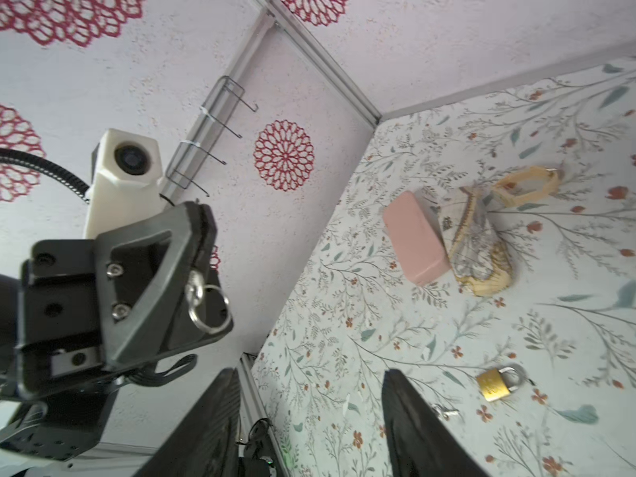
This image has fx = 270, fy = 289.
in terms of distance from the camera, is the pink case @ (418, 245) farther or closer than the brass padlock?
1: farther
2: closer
1: farther
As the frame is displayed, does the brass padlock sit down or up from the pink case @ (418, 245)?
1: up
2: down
2: down
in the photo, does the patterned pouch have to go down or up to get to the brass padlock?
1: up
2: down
2: down
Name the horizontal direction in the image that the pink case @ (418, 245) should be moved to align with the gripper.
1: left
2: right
1: left
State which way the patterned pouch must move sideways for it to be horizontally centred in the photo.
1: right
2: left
2: left
